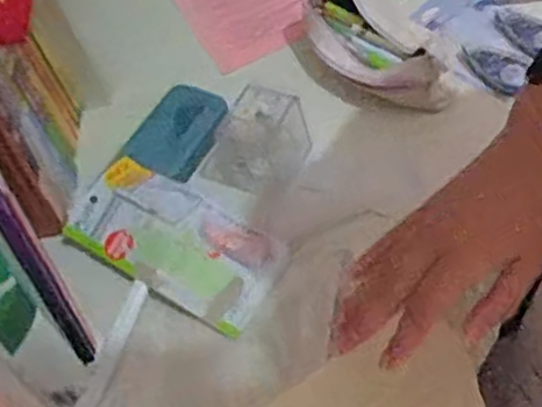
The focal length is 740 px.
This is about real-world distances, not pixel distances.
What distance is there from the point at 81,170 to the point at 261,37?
9.71 inches

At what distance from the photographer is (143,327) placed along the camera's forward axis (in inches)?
26.38

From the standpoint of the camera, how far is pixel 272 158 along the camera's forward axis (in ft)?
2.436

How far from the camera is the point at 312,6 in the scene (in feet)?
2.571

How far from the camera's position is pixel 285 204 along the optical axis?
28.31 inches

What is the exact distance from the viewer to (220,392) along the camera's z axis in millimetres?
634

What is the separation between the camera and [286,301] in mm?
672

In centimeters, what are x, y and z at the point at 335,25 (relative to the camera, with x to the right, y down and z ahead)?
(6.9, -19.0, 77.5)

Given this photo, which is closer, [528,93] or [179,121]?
[528,93]

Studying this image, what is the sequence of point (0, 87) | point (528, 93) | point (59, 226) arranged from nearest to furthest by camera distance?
1. point (528, 93)
2. point (0, 87)
3. point (59, 226)

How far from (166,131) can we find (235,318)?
205mm

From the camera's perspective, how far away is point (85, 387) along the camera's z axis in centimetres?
61.8

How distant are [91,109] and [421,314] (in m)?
0.516

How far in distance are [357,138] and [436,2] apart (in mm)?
209

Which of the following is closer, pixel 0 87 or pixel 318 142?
pixel 0 87

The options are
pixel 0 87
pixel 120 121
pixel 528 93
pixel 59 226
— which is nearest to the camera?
pixel 528 93

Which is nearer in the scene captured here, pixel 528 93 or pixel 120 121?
pixel 528 93

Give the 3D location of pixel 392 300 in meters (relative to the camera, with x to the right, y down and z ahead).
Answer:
(0.072, 0.057, 0.435)

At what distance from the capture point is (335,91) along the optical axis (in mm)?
778

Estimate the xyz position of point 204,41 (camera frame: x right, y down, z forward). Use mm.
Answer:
(-76, -187, 856)

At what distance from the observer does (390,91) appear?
28.16 inches

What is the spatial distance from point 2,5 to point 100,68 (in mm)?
283

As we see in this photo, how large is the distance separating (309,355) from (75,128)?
13.89 inches
